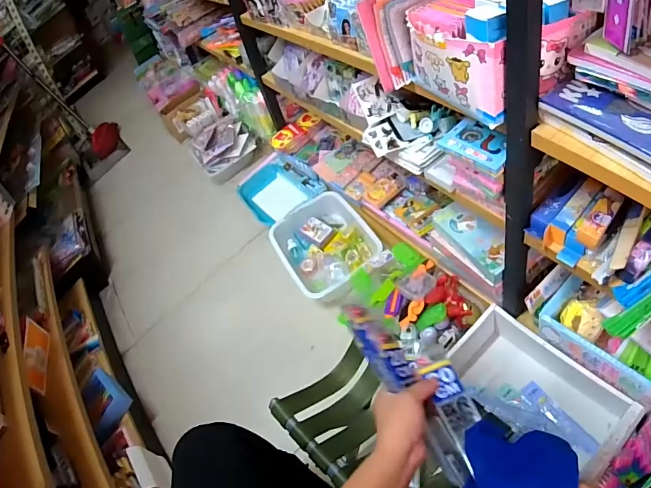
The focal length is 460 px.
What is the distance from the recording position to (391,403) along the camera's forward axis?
18.10 inches

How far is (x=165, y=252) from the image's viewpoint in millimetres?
1512

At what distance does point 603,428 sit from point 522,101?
27.30 inches

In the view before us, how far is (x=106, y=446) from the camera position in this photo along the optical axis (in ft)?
2.965

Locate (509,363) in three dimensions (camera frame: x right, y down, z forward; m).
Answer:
(0.395, 0.268, 0.921)

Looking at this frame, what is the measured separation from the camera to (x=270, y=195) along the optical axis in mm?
1463

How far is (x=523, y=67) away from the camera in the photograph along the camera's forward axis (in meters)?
0.448

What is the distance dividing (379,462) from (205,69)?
1919 millimetres

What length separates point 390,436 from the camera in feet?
1.408

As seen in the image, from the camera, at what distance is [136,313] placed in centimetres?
138.8

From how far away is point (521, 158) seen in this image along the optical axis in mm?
560

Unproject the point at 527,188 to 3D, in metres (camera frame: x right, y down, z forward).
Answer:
(0.288, -0.082, 0.607)

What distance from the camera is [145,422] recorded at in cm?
110.8

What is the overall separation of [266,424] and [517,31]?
0.931 metres

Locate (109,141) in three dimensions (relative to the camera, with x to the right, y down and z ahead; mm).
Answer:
(-1244, -543, 2298)
